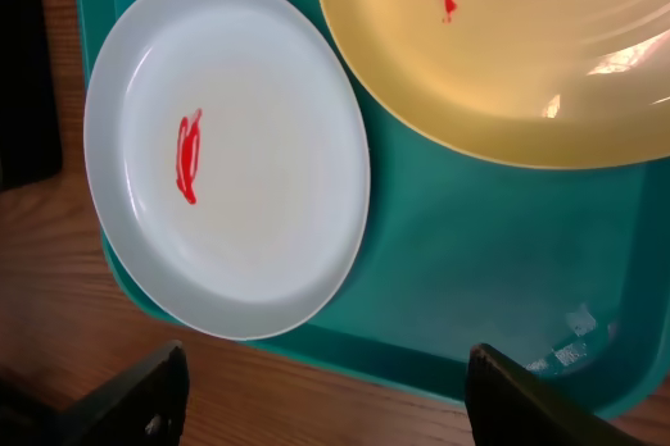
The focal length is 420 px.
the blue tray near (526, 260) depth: 174 mm
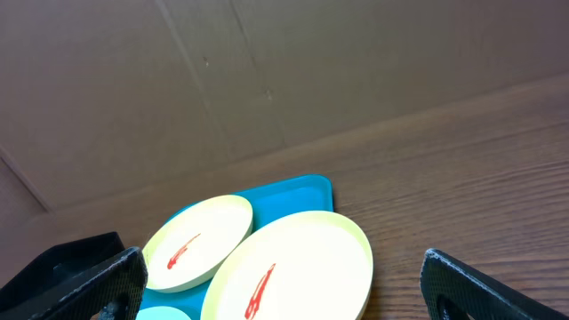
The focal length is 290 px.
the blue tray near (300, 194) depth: 465 mm
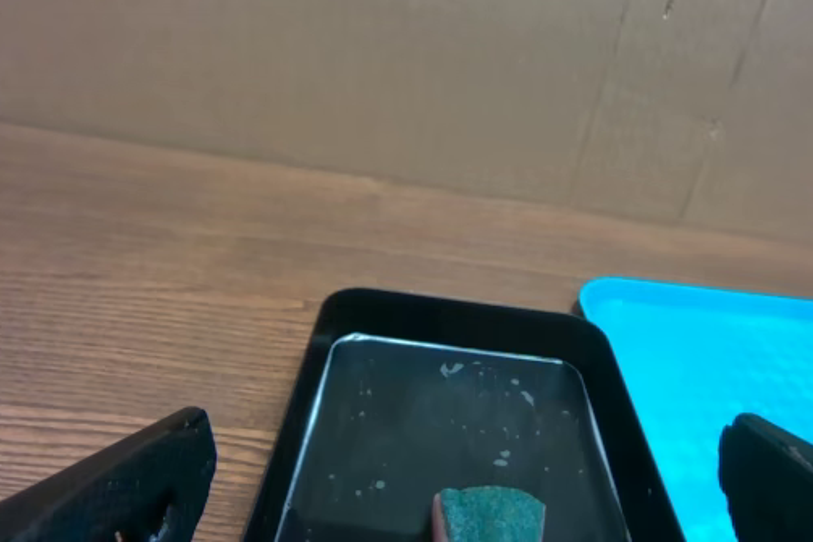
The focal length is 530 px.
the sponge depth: 235 mm
